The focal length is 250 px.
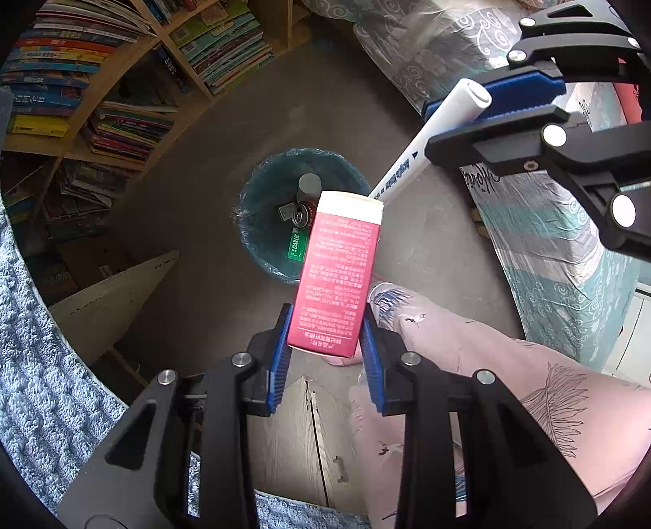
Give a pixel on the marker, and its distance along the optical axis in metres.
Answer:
(429, 127), 0.079 metres

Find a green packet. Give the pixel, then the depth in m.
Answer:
(296, 244), 0.568 m

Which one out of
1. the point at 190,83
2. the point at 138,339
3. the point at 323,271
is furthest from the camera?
the point at 138,339

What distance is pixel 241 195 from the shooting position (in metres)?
0.40

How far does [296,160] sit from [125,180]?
21.79 inches

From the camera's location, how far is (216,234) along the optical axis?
0.66 m

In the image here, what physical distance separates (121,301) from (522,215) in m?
0.95

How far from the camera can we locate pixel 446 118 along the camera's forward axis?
70 mm

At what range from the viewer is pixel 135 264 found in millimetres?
605

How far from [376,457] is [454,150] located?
0.33 m

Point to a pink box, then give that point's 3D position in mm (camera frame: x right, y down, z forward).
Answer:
(338,277), at (4, 9, 98)

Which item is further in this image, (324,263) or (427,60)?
(427,60)

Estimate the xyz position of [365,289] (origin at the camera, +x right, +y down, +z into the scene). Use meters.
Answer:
(0.015, 0.014, 0.097)

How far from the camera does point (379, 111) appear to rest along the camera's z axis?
0.66 metres

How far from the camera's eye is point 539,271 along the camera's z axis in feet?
1.69

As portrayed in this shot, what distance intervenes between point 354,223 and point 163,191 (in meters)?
0.73

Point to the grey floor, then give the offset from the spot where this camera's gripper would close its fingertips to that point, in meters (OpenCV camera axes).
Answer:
(285, 110), offset (-0.119, -0.448, 0.497)

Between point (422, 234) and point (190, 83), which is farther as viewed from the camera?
point (422, 234)

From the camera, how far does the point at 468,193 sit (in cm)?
73.7

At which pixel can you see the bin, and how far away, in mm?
(261, 204), 444 mm

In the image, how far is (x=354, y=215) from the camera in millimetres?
103

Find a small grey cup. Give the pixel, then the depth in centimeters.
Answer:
(309, 183), 55.5 centimeters

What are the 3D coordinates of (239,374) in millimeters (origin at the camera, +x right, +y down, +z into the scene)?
(-28, 38, 69)
